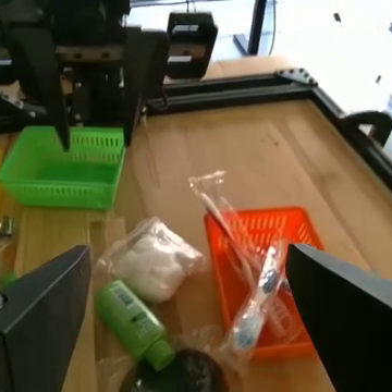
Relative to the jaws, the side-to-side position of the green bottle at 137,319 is 33 mm to the left.
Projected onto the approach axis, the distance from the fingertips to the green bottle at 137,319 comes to 170 mm.
